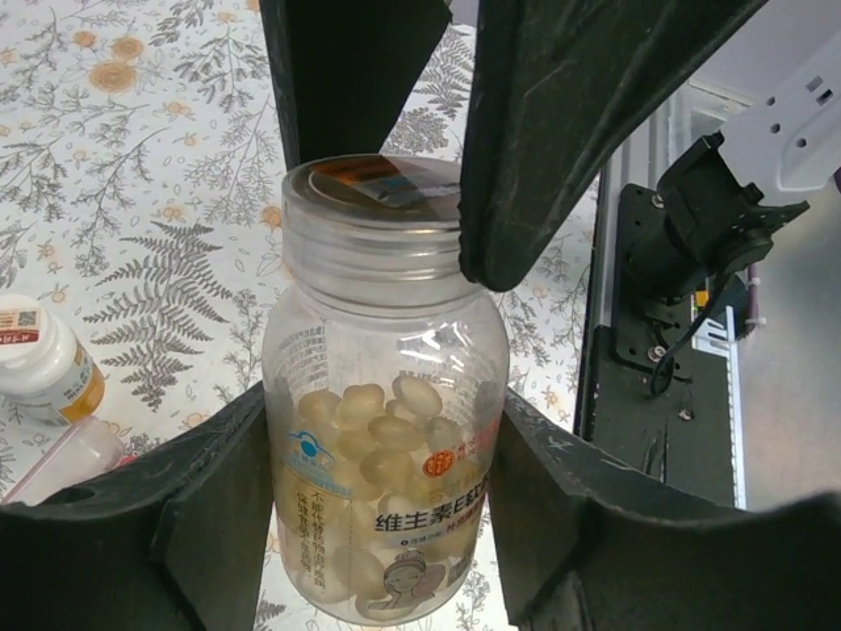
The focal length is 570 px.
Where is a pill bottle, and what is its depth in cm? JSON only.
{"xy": [384, 341], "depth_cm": 9.8}
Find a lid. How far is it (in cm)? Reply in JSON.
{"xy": [372, 204], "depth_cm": 9.1}
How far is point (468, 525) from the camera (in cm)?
11.9
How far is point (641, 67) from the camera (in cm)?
7.7
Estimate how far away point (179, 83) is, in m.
0.525
